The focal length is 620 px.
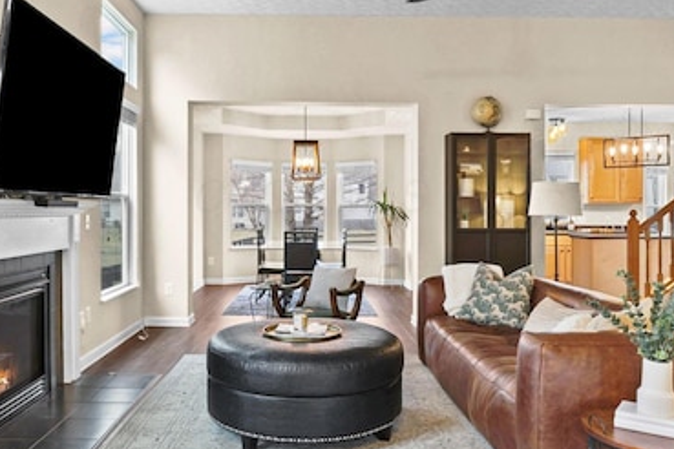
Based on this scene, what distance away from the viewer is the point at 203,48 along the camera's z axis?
6.31 m

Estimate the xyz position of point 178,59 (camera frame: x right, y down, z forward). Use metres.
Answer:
(-1.65, -1.72, 6.32)

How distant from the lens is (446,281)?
15.5 ft

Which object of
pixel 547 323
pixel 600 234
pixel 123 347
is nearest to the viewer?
pixel 547 323

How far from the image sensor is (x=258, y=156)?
34.0ft

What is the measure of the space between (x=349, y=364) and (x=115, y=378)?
211 centimetres

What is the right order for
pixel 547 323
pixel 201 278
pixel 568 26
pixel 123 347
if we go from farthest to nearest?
pixel 201 278, pixel 568 26, pixel 123 347, pixel 547 323

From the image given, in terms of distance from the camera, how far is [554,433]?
259 cm

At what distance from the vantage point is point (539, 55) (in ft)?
21.5

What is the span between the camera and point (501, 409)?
300 cm

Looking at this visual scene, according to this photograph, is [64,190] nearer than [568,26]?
Yes

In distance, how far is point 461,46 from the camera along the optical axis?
6494mm

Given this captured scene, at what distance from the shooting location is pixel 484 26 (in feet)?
21.3

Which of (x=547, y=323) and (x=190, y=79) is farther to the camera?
(x=190, y=79)

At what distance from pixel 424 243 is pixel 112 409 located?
3.72 metres

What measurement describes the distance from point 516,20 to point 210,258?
19.4 feet

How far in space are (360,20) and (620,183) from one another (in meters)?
6.23

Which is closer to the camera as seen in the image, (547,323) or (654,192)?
(547,323)

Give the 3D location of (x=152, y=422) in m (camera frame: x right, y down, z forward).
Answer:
(-1.05, 1.12, 3.56)

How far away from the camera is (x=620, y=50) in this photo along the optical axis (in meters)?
6.58

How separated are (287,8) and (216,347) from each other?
12.8ft

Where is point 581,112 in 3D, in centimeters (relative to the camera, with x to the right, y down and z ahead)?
(366, -170, 944)

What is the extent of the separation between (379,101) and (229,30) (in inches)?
67.6
